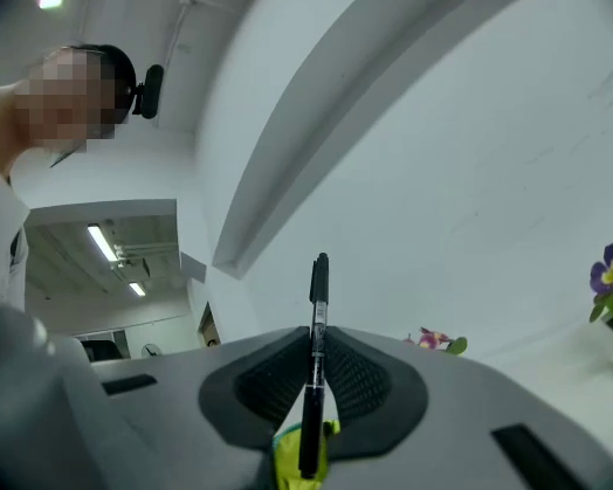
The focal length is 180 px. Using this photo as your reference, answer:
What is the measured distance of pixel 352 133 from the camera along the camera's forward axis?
16.07 inches

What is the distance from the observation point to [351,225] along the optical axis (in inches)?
17.73

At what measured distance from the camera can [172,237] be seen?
2.883 metres

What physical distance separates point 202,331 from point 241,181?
15.661ft

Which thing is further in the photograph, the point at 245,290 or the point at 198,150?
the point at 198,150

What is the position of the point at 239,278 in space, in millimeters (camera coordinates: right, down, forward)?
(-458, 232, 1160)

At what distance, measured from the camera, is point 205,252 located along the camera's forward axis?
1.134 m

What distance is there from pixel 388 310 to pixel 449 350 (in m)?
0.207

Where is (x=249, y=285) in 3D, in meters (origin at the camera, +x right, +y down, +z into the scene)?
(-0.343, 0.248, 1.034)

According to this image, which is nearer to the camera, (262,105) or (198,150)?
(262,105)

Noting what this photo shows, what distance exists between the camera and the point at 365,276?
43.5 centimetres

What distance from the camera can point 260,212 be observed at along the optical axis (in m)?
0.802

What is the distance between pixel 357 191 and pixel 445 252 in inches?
9.75

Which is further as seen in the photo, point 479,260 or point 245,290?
point 245,290

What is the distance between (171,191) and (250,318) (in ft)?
4.093

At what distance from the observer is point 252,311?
1063mm

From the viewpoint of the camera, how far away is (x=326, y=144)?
18.76 inches
